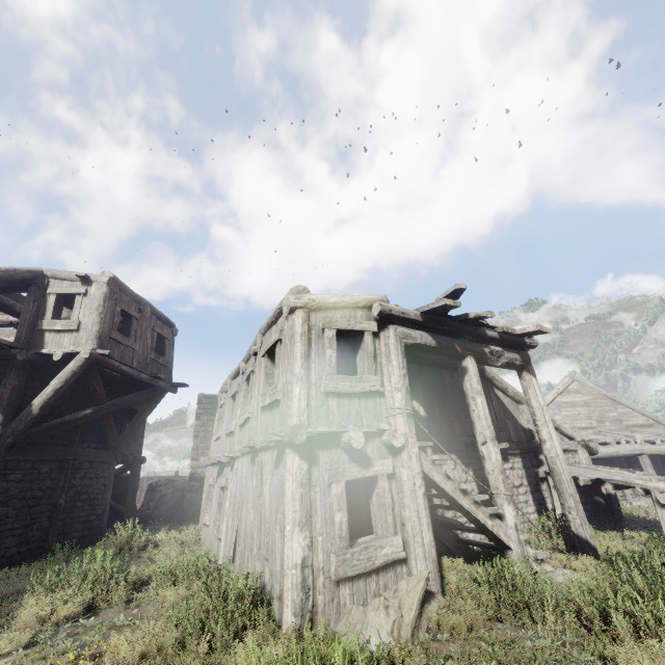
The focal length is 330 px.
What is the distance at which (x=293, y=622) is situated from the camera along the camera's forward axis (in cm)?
439

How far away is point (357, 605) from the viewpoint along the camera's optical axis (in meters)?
4.64

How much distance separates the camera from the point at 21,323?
10594 millimetres

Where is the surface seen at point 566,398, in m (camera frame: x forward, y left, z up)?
(18.88, -13.30, -3.75)

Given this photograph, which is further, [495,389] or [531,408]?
[495,389]

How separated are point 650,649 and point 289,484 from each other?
4516 millimetres

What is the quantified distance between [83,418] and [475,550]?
1272 cm

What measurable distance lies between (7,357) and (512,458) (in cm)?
1575

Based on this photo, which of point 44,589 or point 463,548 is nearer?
point 44,589

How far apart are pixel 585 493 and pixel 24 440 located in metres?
17.9

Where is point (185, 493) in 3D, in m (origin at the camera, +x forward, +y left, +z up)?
(18.20, 8.05, -8.79)

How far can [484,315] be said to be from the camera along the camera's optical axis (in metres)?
7.32

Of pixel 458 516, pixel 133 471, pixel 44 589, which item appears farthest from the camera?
pixel 133 471

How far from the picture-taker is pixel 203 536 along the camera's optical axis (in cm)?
1132

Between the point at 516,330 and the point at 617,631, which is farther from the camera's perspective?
the point at 516,330

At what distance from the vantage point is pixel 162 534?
12.5 metres

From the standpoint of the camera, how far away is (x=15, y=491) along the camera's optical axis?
31.6 feet

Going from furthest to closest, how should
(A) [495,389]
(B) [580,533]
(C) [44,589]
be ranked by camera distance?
1. (A) [495,389]
2. (B) [580,533]
3. (C) [44,589]

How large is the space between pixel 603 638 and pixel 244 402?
26.2ft

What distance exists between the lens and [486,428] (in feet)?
24.2

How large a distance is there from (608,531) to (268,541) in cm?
1050

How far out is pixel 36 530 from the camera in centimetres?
1022

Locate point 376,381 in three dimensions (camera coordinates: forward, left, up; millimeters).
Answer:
(6750, -896, -1002)
